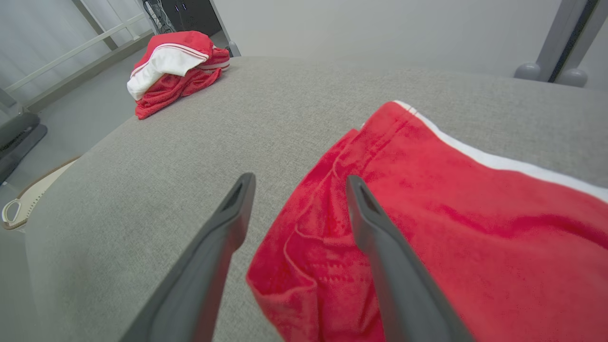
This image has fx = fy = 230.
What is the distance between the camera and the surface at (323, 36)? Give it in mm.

Approx. 674 millimeters.

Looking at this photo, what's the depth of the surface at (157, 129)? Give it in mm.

Approx. 347 millimeters.

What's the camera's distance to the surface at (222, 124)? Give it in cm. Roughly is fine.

Approx. 30 centimeters.

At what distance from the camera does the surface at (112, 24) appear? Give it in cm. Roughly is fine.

Approx. 226 centimeters.

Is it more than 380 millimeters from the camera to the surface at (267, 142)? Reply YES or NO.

NO.

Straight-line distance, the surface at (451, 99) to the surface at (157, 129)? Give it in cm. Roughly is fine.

Approx. 39 centimeters.

